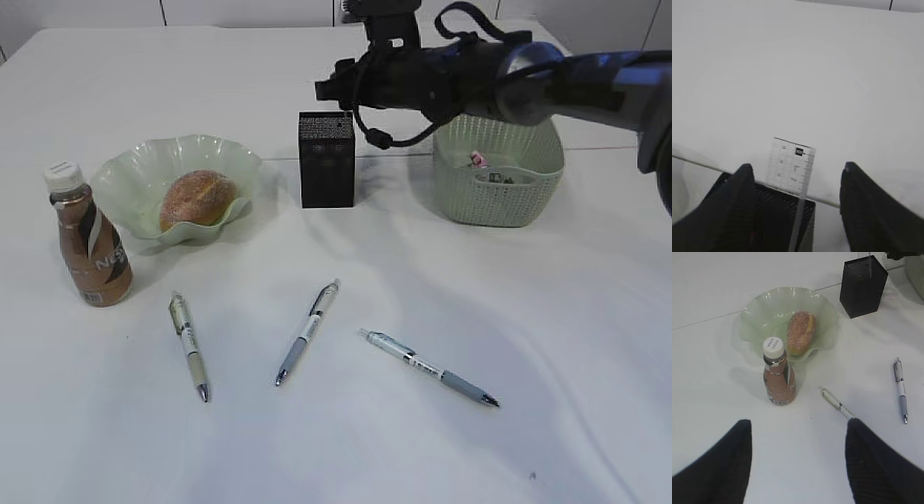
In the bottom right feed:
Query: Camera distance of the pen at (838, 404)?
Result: 50.3 cm
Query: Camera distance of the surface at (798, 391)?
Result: 53.2 cm
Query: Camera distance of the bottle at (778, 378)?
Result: 43.4 cm
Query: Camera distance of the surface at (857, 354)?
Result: 57.3 cm
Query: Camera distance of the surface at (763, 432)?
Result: 49.0 cm
